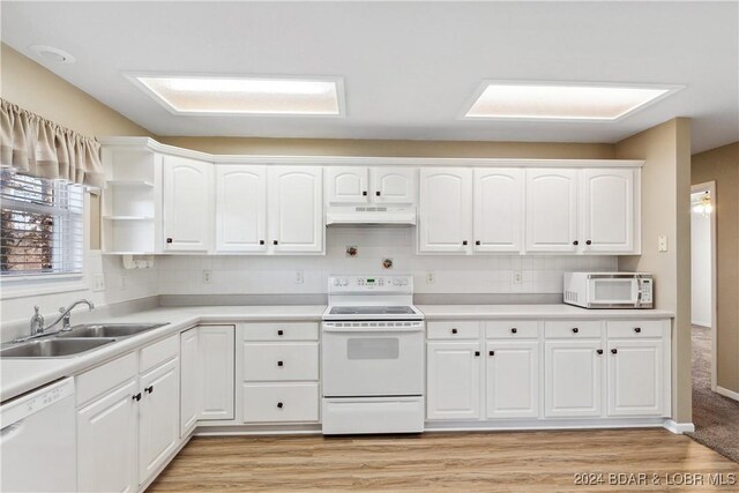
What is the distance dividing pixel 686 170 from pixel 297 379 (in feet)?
11.2

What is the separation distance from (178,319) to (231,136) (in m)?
1.68

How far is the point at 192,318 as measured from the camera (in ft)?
8.95

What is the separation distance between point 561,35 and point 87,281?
3.17m

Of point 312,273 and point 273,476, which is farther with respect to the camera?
point 312,273

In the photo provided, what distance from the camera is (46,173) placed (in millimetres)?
2080

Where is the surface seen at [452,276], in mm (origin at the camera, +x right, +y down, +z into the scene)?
(772, 281, 3537)

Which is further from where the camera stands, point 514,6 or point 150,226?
point 150,226

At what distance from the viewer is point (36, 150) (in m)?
2.03

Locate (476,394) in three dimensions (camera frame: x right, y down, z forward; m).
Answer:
(0.82, 1.14, 2.91)

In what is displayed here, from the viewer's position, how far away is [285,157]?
10.4 feet

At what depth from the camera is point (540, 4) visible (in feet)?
5.42

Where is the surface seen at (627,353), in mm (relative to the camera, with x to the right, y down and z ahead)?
(2020, 841, 2961)

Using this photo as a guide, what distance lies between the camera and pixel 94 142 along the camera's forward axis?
100 inches

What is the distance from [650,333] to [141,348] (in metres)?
3.58

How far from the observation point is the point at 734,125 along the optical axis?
3141 mm

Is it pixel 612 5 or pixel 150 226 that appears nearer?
pixel 612 5

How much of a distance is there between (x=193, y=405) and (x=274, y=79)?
235 centimetres

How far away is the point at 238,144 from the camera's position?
3418 mm

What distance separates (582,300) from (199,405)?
318 cm

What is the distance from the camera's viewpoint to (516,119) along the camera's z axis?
2996mm

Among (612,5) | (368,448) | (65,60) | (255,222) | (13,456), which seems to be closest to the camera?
(13,456)

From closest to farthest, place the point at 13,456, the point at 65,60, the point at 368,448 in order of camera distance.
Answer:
the point at 13,456
the point at 65,60
the point at 368,448
